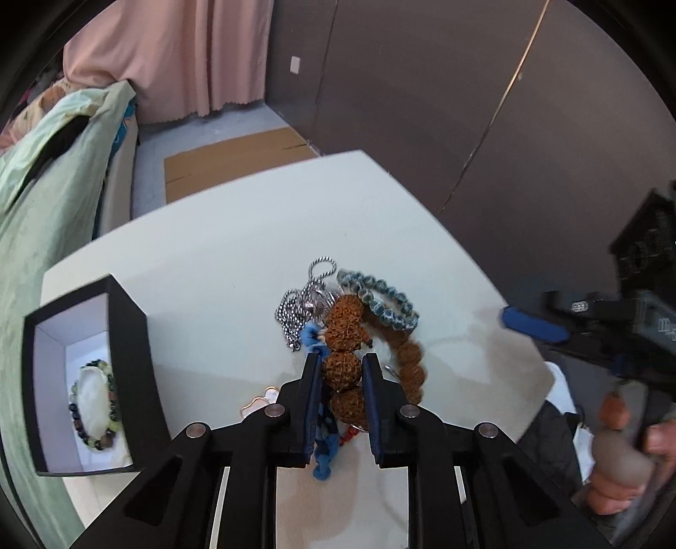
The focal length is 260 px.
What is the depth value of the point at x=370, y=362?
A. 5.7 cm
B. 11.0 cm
B.
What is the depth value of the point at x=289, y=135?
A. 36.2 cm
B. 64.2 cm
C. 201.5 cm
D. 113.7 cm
D.
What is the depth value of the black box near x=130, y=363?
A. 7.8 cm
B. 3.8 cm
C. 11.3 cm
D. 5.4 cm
C.
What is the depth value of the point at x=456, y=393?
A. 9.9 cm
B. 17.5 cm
B.
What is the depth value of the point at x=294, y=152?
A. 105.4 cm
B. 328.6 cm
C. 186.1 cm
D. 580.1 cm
A.
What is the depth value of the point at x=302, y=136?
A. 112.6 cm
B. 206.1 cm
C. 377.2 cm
A.
